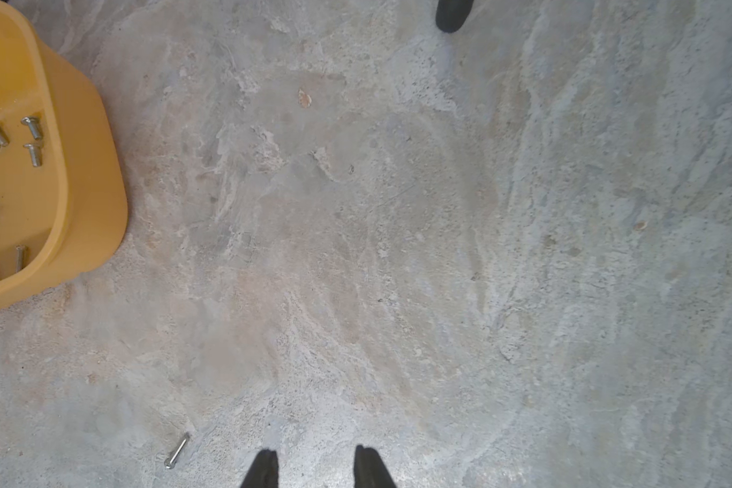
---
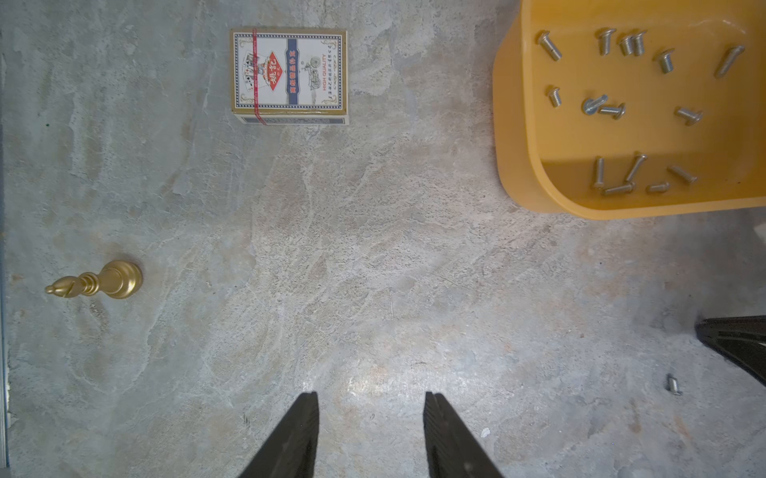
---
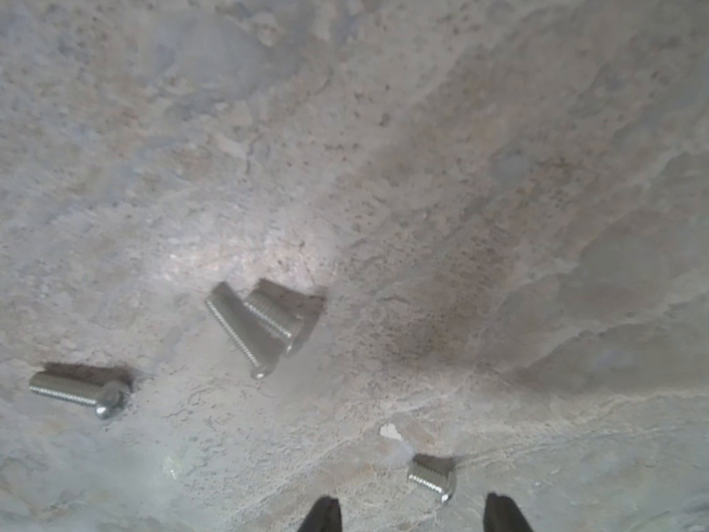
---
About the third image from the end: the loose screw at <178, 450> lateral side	left
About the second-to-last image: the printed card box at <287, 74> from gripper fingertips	8.4 inches
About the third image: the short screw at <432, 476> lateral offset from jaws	right by 0.2 inches
